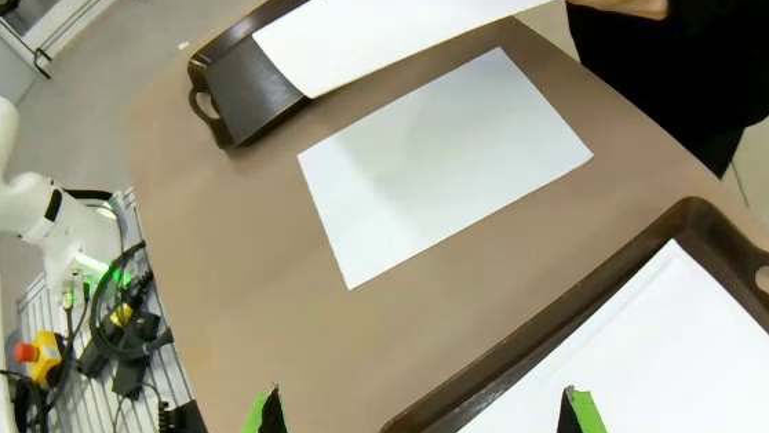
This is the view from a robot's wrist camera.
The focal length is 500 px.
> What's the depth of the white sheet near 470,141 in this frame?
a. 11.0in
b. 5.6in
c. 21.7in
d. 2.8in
c. 21.7in
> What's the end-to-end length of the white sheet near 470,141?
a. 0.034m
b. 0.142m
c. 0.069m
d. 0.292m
d. 0.292m
